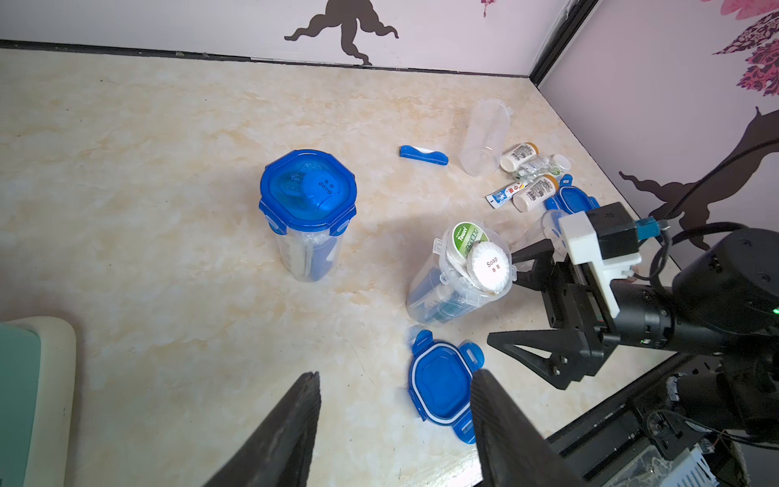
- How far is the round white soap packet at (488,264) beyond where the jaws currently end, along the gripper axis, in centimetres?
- Approx. 15.5 centimetres.
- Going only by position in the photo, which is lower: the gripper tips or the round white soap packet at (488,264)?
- The gripper tips.
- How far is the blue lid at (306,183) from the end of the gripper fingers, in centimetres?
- Approx. 19.8 centimetres.
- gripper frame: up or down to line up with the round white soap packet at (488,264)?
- Down.
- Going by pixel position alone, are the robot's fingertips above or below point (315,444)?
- Above.
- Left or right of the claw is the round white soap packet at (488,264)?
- Right.
